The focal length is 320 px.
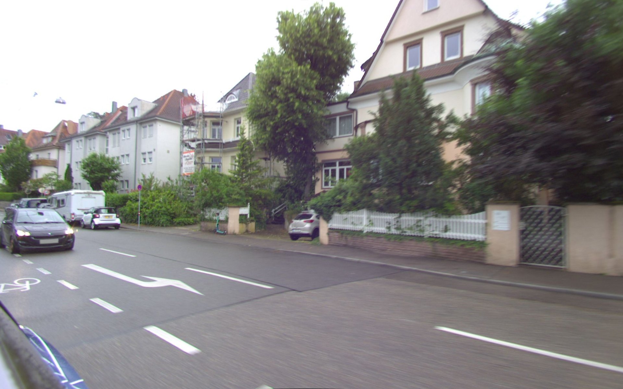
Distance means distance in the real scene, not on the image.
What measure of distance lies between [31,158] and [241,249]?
58.3 metres

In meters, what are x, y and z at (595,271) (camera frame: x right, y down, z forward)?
(7.08, 1.85, 7.92)

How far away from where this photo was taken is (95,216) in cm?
2178

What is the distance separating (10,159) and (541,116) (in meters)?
66.8

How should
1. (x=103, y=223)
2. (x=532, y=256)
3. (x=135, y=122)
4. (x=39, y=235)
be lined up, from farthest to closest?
(x=135, y=122) > (x=103, y=223) > (x=39, y=235) > (x=532, y=256)

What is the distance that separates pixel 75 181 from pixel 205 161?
87.5ft

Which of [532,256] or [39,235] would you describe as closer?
[532,256]

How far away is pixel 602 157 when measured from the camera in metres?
6.81

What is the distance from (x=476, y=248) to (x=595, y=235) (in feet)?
8.80

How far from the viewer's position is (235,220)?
18.7 metres

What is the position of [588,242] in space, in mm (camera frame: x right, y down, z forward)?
(7000, 1194, 8034)

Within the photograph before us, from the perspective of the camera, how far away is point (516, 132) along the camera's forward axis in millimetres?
8241

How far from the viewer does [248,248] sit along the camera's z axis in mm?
14379

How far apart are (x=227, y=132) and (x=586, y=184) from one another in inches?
1015

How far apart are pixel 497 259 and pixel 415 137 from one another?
4233 millimetres

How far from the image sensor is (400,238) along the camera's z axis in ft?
37.4

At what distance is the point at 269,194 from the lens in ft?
69.0

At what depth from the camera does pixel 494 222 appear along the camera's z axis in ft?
30.3

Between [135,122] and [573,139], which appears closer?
[573,139]

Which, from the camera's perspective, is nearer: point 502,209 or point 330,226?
point 502,209

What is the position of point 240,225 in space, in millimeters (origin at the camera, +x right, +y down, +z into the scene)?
(-3873, 1846, 19054)

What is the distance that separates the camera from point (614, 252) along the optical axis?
7744mm

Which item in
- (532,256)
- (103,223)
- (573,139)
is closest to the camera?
(573,139)
